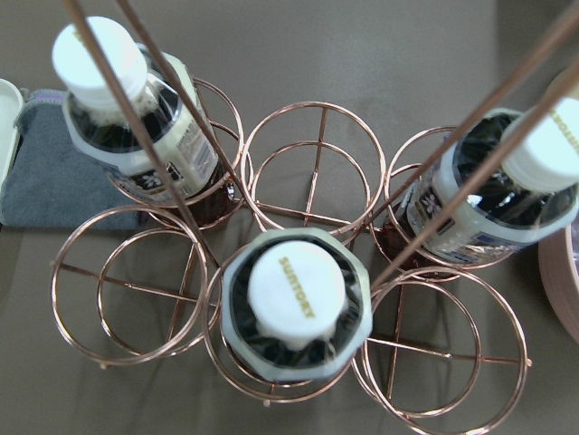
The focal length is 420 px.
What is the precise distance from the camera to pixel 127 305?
341mm

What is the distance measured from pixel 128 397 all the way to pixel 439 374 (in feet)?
0.79

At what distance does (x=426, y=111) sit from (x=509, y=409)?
0.26 m

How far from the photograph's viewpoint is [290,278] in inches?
5.07

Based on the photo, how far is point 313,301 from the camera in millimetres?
127

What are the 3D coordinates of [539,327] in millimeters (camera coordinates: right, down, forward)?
(200, 89, 335)

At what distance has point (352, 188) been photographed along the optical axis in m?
0.37

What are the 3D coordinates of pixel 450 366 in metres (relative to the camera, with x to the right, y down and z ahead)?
(0.125, 0.118, 0.327)

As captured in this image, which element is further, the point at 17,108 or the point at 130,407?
the point at 17,108

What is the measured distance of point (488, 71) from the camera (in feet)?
1.29

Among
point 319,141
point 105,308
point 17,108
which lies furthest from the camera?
point 17,108

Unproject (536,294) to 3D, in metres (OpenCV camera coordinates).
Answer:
(0.202, 0.064, 0.342)

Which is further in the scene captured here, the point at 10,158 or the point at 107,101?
the point at 10,158

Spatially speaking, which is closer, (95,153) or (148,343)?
(95,153)

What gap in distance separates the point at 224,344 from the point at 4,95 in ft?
1.01

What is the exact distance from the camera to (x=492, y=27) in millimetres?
406

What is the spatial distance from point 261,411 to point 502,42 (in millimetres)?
397

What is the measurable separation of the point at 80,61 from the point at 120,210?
4.23 inches

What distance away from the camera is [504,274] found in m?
0.35

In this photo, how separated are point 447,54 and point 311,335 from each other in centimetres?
36.1

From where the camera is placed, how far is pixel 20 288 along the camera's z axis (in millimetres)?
345

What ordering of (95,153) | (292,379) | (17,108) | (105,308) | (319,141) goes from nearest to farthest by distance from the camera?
(292,379)
(95,153)
(319,141)
(105,308)
(17,108)

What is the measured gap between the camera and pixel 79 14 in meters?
0.08
